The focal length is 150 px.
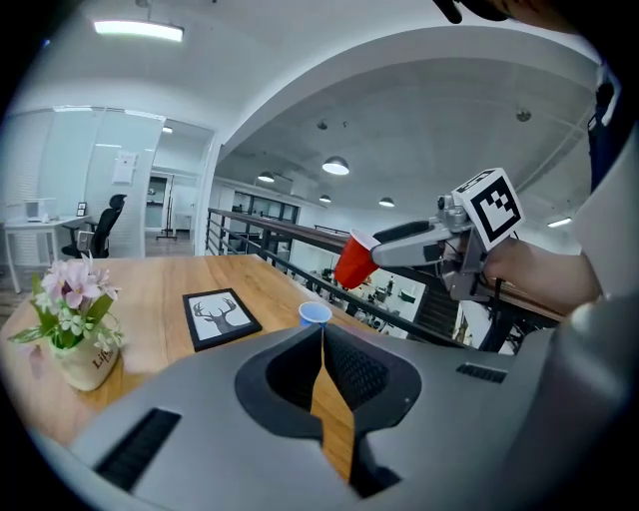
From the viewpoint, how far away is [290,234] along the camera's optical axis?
84.7cm

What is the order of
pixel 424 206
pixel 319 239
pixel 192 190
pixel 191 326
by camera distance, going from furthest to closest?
pixel 424 206 > pixel 192 190 > pixel 319 239 > pixel 191 326

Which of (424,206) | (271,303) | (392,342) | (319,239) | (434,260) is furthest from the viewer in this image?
(424,206)

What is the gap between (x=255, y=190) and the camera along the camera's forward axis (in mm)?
5498

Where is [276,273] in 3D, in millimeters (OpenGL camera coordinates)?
(-204, -96, -685)

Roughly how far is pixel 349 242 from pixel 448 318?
4.36m

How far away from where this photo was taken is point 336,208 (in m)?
6.44

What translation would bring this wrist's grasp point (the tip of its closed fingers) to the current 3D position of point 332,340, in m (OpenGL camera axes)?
(0.001, -0.005, 0.018)

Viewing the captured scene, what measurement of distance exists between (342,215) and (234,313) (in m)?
6.45

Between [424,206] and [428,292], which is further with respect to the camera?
[424,206]

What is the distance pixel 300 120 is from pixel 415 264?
4104mm

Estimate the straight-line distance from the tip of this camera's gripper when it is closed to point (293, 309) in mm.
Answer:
365

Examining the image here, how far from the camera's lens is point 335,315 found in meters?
0.46

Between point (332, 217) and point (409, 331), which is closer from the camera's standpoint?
point (409, 331)

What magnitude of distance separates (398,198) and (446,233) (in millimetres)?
5945

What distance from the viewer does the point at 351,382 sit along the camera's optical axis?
7.3cm

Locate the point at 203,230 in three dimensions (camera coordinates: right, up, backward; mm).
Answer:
(-2115, 425, -2333)

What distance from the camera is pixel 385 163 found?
3847 mm

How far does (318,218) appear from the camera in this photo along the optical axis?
22.653 feet

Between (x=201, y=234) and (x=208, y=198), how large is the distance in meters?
0.66

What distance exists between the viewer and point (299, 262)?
6790mm

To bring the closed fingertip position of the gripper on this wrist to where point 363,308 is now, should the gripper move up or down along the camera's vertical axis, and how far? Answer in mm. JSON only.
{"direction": "down", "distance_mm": 169}

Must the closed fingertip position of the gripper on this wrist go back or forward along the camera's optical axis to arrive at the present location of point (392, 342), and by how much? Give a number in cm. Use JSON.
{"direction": "back", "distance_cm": 3.8}

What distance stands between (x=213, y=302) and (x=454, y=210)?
0.54 metres

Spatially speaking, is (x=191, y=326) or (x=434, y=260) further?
(x=191, y=326)

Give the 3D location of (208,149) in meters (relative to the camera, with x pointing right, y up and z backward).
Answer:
(-2.115, 1.980, -2.135)

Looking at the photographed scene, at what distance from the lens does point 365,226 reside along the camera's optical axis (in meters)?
5.94
